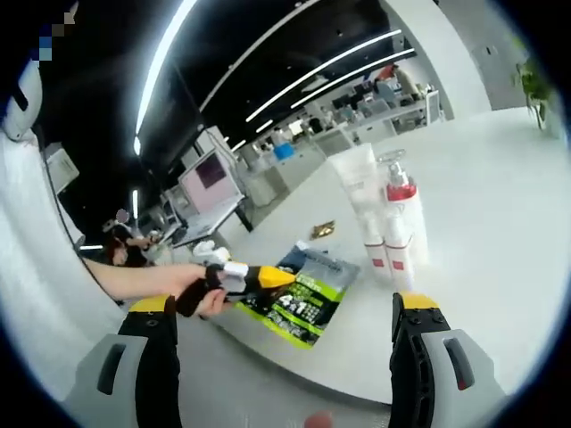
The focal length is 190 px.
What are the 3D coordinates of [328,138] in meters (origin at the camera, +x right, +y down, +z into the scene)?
(0.513, -0.855, 1.962)

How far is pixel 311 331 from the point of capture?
0.195 metres

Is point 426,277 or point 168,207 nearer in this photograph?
point 426,277

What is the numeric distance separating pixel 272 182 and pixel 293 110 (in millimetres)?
2290

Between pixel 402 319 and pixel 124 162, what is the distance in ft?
14.199

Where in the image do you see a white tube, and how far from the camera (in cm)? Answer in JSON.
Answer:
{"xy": [361, 201], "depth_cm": 23.0}

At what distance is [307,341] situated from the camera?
18.9 centimetres

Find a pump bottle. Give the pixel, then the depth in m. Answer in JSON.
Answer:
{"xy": [407, 218], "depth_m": 0.183}

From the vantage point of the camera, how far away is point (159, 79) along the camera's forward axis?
59.53 inches

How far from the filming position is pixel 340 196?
603 millimetres

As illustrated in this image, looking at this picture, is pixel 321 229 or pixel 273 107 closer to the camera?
pixel 321 229

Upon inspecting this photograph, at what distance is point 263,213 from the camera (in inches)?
143.22

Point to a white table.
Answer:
(482, 223)

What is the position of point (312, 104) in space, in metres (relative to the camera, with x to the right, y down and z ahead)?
(0.783, -2.905, 4.348)

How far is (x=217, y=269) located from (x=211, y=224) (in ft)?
1.475

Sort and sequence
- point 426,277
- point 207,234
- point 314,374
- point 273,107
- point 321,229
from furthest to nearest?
point 273,107 > point 207,234 > point 321,229 > point 426,277 > point 314,374

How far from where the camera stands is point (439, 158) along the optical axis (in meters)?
0.420

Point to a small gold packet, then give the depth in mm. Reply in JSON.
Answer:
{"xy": [323, 229], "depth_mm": 478}

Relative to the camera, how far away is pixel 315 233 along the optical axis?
0.483 metres

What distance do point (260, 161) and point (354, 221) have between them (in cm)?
335.6

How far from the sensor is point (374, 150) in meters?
0.874
